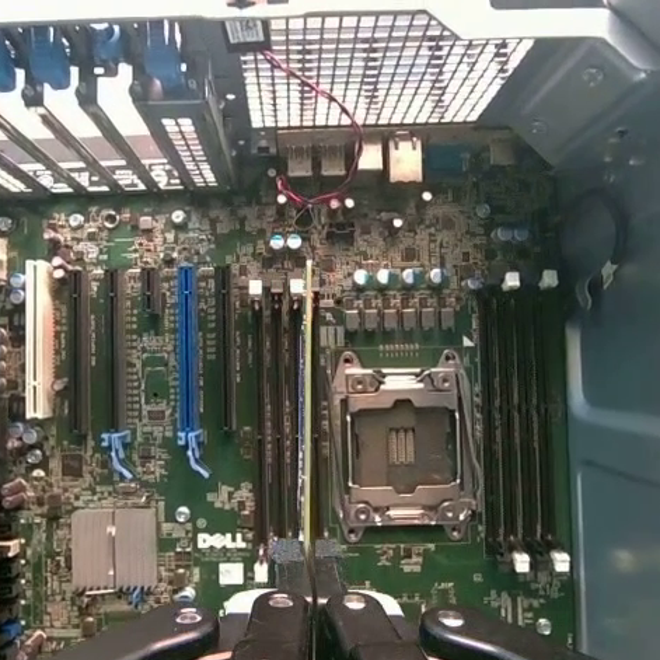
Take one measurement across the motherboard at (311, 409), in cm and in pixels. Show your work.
Actual size ≈ 30.4 cm
Edges: (13, 422), (563, 399)
Size in pixels = √((563 − 13)² + (422 − 399)²) = 550 px
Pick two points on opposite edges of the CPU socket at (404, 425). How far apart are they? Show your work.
Actual size ≈ 8.3 cm
Edges: (403, 369), (408, 524)
Size in pixels = √((408 − 403)² + (524 − 369)²) = 155 px
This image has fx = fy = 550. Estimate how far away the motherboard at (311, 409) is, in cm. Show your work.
Distance from the camera = focal length × actual size / size in pixels = 550 × 30.4 / 550 = 30.4 cm
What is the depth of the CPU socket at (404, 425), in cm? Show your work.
Distance from the camera = focal length × actual size / size in pixels = 550 × 8.3 / 155 = 29.5 cm
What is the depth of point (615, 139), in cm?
22.7
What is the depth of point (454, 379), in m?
0.300
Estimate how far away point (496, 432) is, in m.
0.300
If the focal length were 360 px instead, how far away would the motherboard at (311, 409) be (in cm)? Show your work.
Distance from the camera = focal length × actual size / size in pixels = 360 × 30.4 / 550 = 19.9 cm
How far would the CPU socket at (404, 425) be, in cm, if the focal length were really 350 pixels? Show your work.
Distance from the camera = focal length × actual size / size in pixels = 350 × 8.3 / 155 = 18.7 cm
